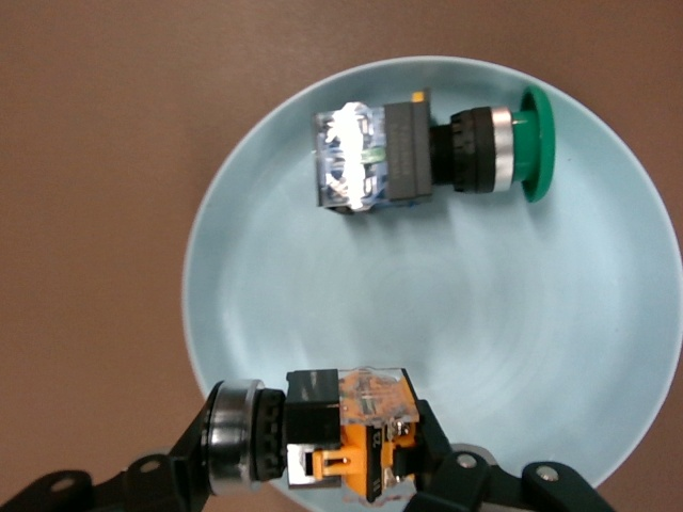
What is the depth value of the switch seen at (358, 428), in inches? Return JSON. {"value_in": 4.7}
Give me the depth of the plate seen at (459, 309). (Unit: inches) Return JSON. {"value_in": 6.7}
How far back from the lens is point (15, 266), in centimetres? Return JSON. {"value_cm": 20.2}
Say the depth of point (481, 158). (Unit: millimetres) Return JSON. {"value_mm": 135}
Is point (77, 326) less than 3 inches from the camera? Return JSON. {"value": false}
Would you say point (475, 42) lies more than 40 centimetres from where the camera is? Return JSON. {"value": false}
